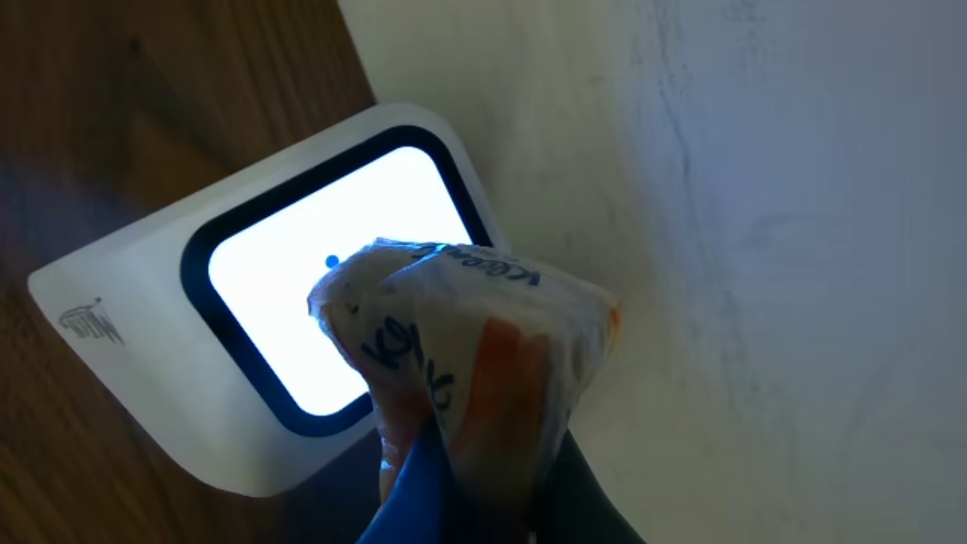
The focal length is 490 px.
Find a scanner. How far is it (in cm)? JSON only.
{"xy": [136, 340], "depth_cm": 12.4}
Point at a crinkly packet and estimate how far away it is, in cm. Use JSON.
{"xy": [476, 340], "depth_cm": 7.1}
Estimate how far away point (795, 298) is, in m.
0.165
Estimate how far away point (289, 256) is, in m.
0.137
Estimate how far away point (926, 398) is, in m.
0.154
